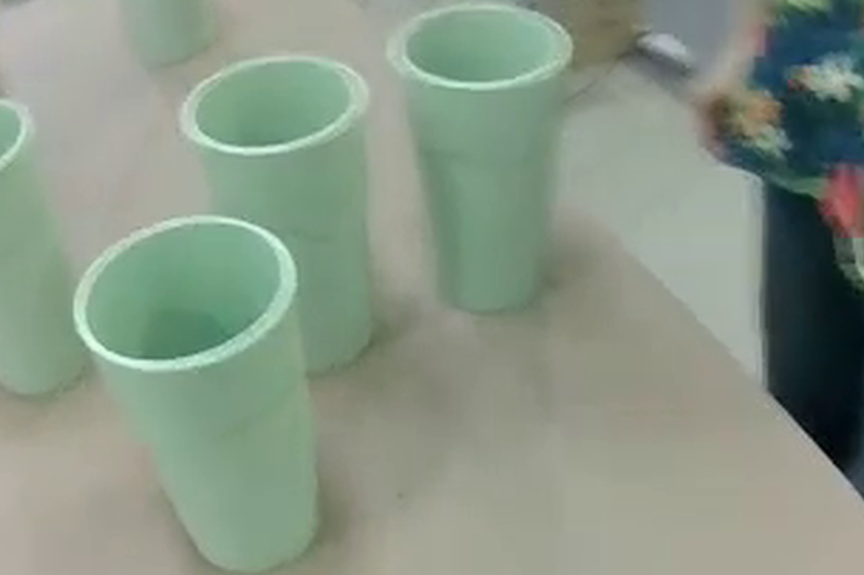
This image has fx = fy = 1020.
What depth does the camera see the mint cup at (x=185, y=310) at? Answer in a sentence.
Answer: The depth is 0.455 m.
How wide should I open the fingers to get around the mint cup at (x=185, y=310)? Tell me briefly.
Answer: Around 0.073 m, I'd say.
